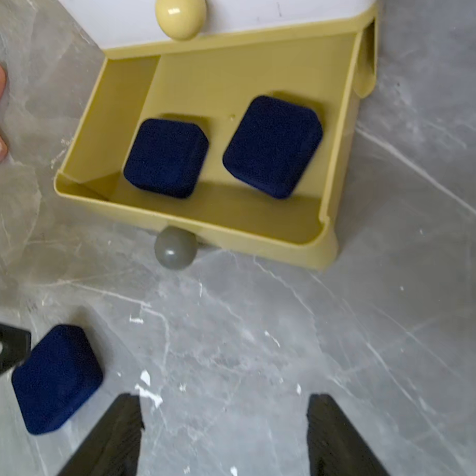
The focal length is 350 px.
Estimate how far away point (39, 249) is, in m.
0.33
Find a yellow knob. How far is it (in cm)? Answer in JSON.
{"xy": [181, 5], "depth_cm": 18.9}
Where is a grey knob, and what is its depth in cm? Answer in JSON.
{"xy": [173, 242], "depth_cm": 22.9}
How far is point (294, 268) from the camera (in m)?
0.24
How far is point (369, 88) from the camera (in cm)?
25.1
